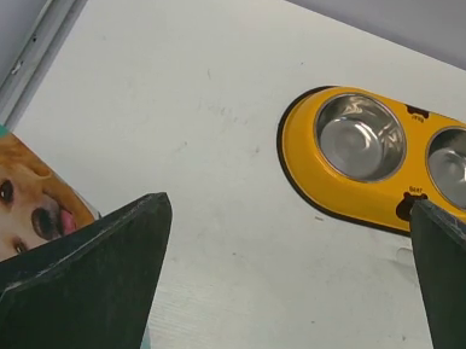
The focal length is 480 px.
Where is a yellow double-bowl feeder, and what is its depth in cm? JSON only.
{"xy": [363, 153], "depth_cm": 69.2}
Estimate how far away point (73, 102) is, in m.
0.598
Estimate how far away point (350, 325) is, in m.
0.588
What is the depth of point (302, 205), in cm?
63.6
